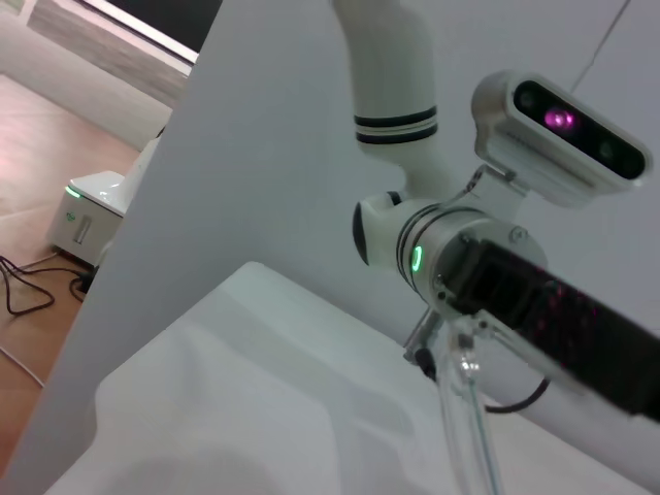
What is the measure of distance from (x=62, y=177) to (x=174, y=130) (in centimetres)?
241.2

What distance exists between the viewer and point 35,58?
13.778 feet

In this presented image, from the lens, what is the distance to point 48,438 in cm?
91.9

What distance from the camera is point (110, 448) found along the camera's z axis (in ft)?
1.158

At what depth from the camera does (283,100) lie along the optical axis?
2.454ft

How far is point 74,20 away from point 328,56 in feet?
15.155

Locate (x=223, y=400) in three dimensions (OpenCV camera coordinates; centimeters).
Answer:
(-8.3, 11.1, 45.9)

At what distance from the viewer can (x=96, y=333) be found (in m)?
0.863

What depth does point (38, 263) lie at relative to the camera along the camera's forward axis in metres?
2.178

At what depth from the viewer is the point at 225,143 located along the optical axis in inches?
30.33

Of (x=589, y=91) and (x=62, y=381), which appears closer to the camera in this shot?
(x=589, y=91)

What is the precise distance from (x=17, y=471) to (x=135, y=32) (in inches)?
193.26

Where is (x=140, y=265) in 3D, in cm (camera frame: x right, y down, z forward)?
(-26.0, 2.1, 82.9)

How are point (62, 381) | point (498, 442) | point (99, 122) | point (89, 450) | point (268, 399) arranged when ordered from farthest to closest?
point (99, 122)
point (62, 381)
point (498, 442)
point (268, 399)
point (89, 450)

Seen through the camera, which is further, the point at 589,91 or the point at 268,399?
the point at 589,91

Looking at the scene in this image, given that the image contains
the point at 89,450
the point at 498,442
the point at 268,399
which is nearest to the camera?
the point at 89,450

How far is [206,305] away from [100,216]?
1.773m

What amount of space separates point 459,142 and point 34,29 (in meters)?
4.608

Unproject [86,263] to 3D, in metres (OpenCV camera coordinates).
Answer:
(-0.933, 0.053, 2.339)

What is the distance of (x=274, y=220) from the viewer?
78.3cm

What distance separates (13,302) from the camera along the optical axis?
1.911 metres

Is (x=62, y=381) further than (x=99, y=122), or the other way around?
(x=99, y=122)

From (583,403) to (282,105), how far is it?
20.64 inches
